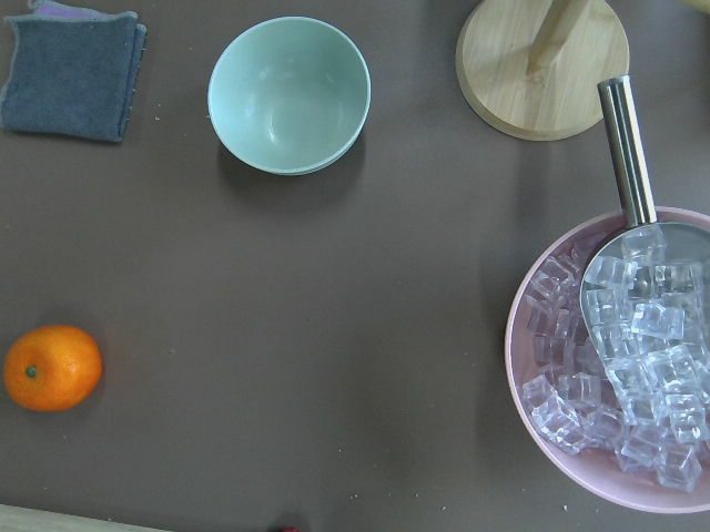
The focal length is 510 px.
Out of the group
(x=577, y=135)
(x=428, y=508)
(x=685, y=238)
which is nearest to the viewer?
(x=685, y=238)

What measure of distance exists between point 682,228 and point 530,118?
6.53 inches

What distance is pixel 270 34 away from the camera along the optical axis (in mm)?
434

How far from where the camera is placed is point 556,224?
445 millimetres

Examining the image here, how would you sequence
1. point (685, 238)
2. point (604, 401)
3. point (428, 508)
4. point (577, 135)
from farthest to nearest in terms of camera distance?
point (577, 135) → point (428, 508) → point (604, 401) → point (685, 238)

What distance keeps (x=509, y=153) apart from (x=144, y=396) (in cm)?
39.0

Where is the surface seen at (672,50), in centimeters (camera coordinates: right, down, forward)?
(28.2, -19.1, 45.5)

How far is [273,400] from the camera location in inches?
17.57

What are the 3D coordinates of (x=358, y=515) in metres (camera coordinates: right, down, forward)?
(0.002, 0.211, 0.429)

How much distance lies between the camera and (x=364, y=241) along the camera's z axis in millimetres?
457

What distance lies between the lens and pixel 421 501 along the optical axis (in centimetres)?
42.6

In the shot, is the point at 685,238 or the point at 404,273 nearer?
the point at 685,238

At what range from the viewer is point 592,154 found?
0.45 metres

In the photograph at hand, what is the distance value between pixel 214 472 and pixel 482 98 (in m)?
0.40

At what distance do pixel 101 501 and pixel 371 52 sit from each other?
18.51 inches

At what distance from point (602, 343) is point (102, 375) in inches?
16.29

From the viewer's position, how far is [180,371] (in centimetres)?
45.6

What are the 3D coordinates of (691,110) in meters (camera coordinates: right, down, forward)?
(0.294, -0.135, 0.448)

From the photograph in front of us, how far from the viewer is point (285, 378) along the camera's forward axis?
1.469 ft

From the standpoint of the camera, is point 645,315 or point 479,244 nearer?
point 645,315

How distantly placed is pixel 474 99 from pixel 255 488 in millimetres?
389

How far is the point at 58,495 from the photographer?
45.1 cm

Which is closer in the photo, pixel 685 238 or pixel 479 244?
pixel 685 238
